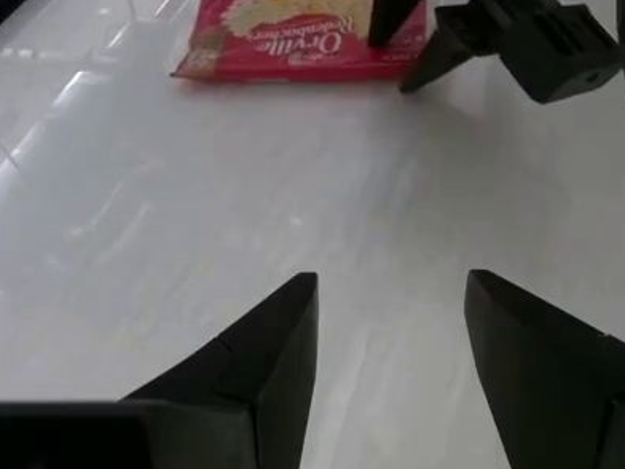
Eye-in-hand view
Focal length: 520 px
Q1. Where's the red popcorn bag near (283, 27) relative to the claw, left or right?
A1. left

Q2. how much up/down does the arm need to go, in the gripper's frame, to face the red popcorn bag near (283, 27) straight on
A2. up by 5.3 cm

